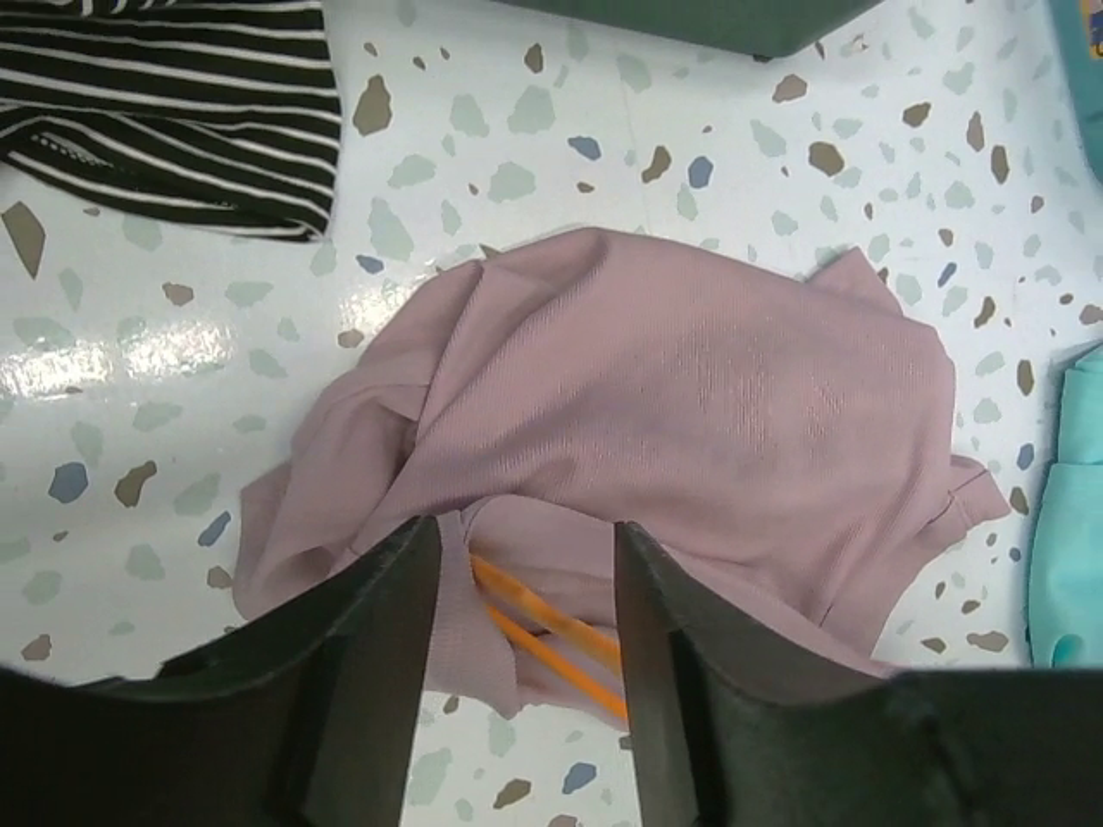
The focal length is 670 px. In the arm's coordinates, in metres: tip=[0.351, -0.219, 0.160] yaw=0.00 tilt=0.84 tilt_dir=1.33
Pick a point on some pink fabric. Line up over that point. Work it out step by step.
Pink fabric: pixel (569, 386)
Going straight down, the gripper lands at: (463, 474)
Offset right in the image ≈ 0.043 m
Offset up in the image ≈ 0.033 m
Image right, in the arm's axes = (cos(yaw), sin(yaw)) = (cos(0.00), sin(0.00)) = (1.000, 0.000)
Image up, in the arm's axes = (-sin(yaw), cos(yaw)) = (0.000, 1.000)
Move = offset right × image right + offset up × image up = 0.043 × (1.000, 0.000) + 0.033 × (0.000, 1.000) = (0.043, 0.033) m
Target = tip + move = (0.351, -0.219) + (0.043, 0.033) = (0.394, -0.186) m
Length of the move = √(0.043² + 0.033²) = 0.054 m
Lined up already (within 0.02 m)? 0.054 ≥ 0.02, so no
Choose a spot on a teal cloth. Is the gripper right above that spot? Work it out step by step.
Teal cloth: pixel (1065, 559)
Going straight down, the gripper lands at: (463, 474)
Offset right in the image ≈ 0.335 m
Offset up in the image ≈ -0.060 m
Image right, in the arm's axes = (cos(yaw), sin(yaw)) = (cos(0.00), sin(0.00)) = (1.000, 0.000)
Image up, in the arm's axes = (-sin(yaw), cos(yaw)) = (0.000, 1.000)
Move = offset right × image right + offset up × image up = 0.335 × (1.000, 0.000) + (-0.060) × (0.000, 1.000) = (0.335, -0.060) m
Target = tip + move = (0.351, -0.219) + (0.335, -0.060) = (0.686, -0.279) m
Length of the move = √(0.335² + (-0.060)²) = 0.340 m
Lined up (within 0.02 m)? 0.340 ≥ 0.02, so no
